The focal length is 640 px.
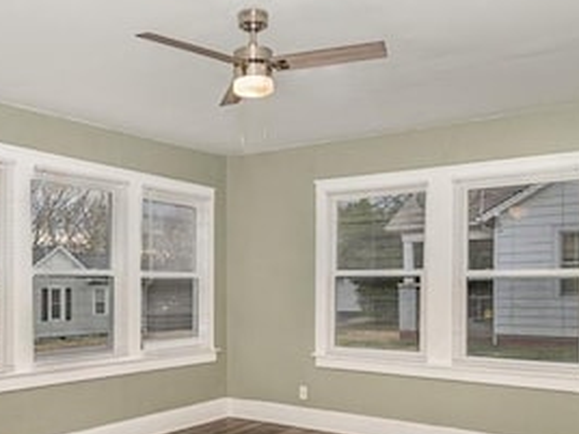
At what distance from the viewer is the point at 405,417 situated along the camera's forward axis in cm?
528

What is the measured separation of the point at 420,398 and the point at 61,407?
2859 millimetres

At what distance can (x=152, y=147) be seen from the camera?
5.53 meters

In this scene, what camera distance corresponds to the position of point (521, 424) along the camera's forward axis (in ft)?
15.9

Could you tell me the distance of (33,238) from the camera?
439 cm

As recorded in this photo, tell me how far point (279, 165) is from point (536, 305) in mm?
2541

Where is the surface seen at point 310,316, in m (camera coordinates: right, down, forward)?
(0.16, 0.93, 5.86)

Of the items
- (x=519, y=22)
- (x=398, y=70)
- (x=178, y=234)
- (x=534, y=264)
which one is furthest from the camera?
(x=178, y=234)

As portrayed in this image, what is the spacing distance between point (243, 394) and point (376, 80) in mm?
3351

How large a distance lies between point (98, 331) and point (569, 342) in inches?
141

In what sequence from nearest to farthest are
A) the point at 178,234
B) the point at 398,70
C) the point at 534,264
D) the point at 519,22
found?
the point at 519,22, the point at 398,70, the point at 534,264, the point at 178,234

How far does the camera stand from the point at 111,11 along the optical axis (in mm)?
3028

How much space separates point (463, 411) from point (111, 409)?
2786mm

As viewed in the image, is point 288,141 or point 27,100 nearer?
point 27,100

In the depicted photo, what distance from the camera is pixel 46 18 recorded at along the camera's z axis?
10.0ft

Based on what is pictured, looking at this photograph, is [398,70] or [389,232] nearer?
[398,70]

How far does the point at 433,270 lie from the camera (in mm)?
5317

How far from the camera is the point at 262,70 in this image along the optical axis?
2.88 metres

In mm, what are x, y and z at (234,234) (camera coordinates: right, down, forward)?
(-572, 186, 6310)

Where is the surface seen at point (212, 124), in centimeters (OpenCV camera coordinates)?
(-63, -72, 510)

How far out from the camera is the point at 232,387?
6.15 m

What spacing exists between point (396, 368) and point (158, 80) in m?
3.04

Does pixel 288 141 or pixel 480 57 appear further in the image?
pixel 288 141
